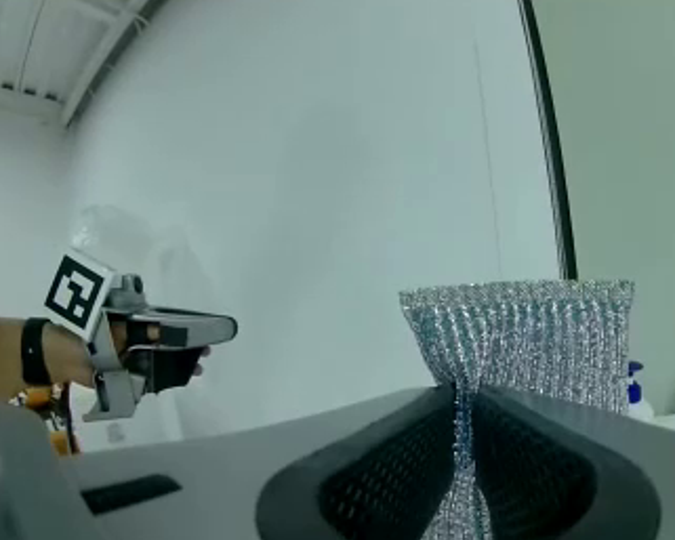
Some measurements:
(1) What's the camera depth reading for point 183,143?
Options: 81.3 in | 44.9 in
Solution: 44.9 in
(2) What's the camera depth reading for point 602,68?
Options: 15.6 in | 32.3 in
Solution: 15.6 in
(3) What's the camera depth reading for point 301,362?
Options: 30.5 in | 16.2 in | 8.6 in
Solution: 30.5 in
(4) What's the camera depth reading for point 270,34?
Options: 53.2 in | 32.9 in | 86.1 in | 20.3 in
Solution: 32.9 in
(5) What's the camera depth reading for point 488,17?
Options: 33.4 in | 17.0 in
Solution: 17.0 in
(6) What's the camera depth reading for point 648,93?
Options: 13.5 in | 7.2 in
Solution: 13.5 in
